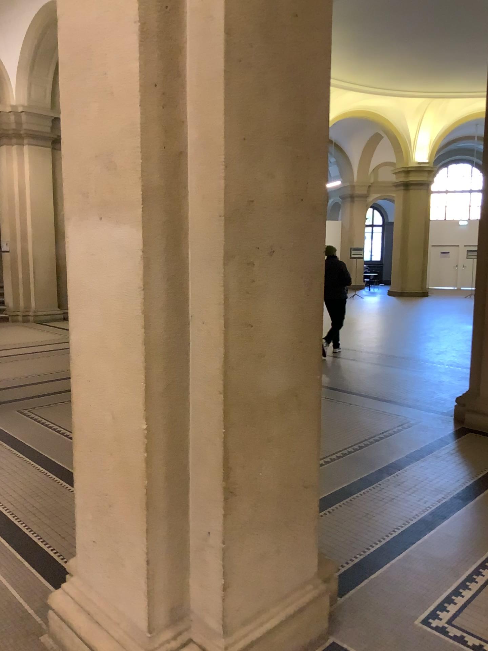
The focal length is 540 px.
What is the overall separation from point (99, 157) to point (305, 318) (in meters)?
0.93

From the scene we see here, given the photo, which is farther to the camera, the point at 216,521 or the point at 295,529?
the point at 295,529

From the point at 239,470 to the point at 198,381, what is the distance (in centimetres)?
35

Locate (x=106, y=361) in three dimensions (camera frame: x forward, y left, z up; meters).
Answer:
(1.96, 0.50, -0.16)

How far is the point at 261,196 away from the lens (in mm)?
1817

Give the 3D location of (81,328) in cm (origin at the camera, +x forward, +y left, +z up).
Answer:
(200, 60, -4)

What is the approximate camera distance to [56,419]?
16.0 ft

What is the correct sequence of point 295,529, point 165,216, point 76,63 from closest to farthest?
point 165,216 → point 76,63 → point 295,529

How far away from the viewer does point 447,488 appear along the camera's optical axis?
3.72 m

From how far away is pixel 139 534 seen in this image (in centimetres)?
189

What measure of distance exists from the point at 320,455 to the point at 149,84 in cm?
329

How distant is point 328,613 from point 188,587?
2.54ft

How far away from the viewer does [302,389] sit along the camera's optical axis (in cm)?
205

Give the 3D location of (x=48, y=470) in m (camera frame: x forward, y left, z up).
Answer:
(3.92, 1.41, -1.10)

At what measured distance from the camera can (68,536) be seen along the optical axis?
9.94 ft

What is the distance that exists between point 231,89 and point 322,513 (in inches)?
103

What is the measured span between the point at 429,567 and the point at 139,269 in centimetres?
221

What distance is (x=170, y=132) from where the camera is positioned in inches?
69.6

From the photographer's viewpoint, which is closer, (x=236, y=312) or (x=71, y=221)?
(x=236, y=312)

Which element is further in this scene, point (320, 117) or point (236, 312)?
point (320, 117)

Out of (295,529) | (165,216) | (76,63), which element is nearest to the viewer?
(165,216)

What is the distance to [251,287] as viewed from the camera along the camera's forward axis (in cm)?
183

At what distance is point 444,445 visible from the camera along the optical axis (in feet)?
14.7
